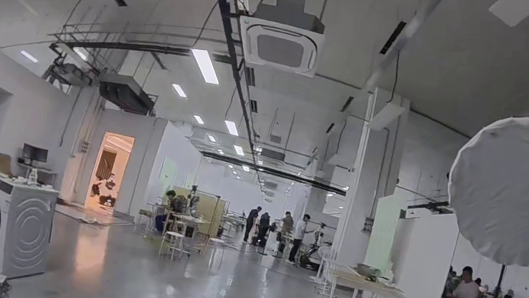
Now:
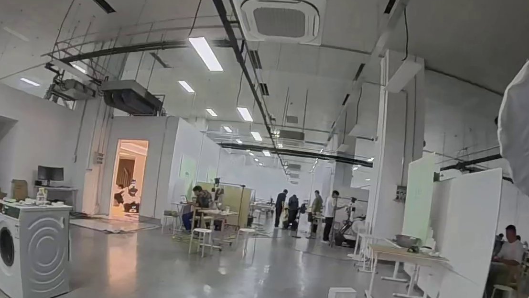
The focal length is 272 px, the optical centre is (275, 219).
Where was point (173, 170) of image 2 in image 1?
[154, 171]
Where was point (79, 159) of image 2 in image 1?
[64, 144]
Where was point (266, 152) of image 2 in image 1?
[246, 167]
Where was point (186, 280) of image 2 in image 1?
[152, 279]
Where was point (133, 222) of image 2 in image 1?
[107, 215]
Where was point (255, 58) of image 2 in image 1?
[250, 75]
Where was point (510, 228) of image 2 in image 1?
[467, 270]
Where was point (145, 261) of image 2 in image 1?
[114, 255]
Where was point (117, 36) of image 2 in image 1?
[123, 31]
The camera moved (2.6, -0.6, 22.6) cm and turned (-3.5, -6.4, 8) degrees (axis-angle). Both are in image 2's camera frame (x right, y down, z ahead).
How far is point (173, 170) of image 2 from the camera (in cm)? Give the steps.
Same point in image 1: (154, 171)
Lens distortion: too large to triangulate
Depth by eye ≈ 673.0 cm
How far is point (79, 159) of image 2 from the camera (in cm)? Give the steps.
Same point in image 1: (64, 144)
Lens distortion: too large to triangulate
Depth by eye ≈ 602.3 cm
